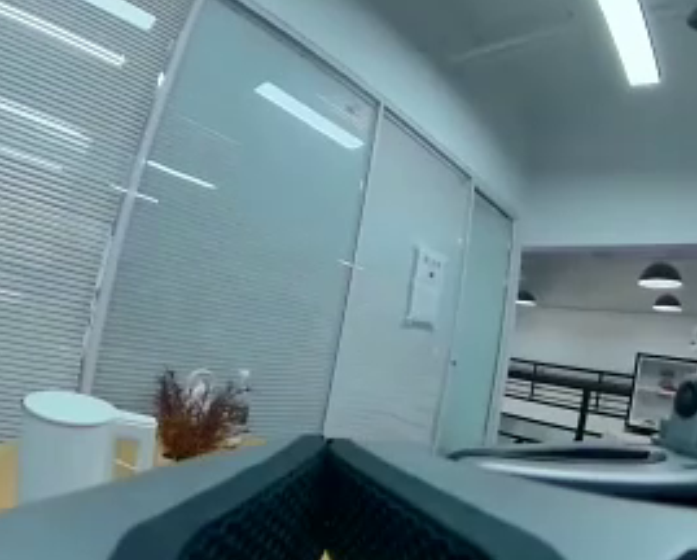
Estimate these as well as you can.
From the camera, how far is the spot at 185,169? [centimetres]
It's 124.3 cm away.
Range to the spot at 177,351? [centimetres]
The spot at 177,351 sits about 127.5 cm away.
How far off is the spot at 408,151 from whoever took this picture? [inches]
Roughly 83.6 in from the viewpoint.
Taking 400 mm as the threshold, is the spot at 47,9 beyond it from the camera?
Yes.
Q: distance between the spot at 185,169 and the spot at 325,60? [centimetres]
Just about 86.2 cm.
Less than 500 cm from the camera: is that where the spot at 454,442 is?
Yes.
